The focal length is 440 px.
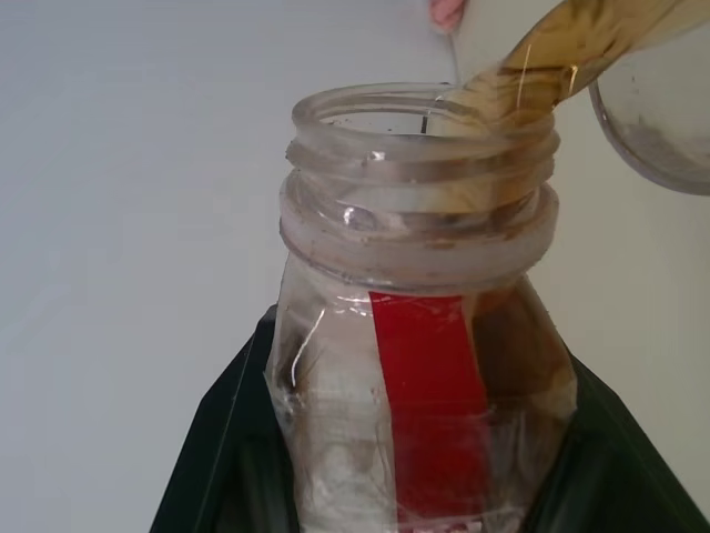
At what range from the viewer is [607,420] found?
6.9cm

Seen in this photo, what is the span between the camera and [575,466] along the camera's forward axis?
2.57 inches

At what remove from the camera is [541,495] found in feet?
0.218

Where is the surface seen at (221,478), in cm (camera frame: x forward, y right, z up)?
(5.6, -1.7, -2.7)

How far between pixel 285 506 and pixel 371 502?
0.041 ft

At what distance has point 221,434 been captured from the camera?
0.201 feet

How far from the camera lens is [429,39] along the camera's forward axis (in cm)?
62.7

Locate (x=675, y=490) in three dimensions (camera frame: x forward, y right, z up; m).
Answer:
(0.060, 0.045, -0.031)

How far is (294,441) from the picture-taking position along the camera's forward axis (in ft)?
0.214

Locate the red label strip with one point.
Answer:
(433,401)

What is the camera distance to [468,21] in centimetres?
56.3

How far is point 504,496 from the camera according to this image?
2.57 inches
